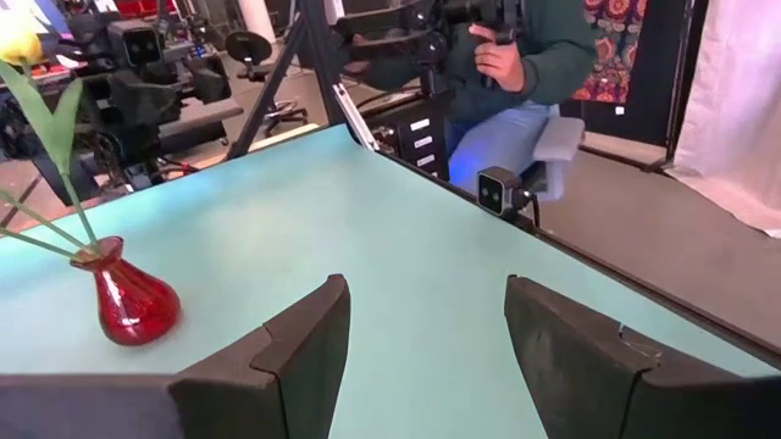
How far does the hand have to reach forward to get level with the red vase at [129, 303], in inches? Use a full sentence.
Projected onto the approach axis, the distance from the fingertips to the red vase at [129, 303] comes to 8.7 in.

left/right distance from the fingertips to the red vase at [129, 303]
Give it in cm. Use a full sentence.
To line the gripper up with the red vase at [129, 303], it needs to move 25.8 cm to the left.

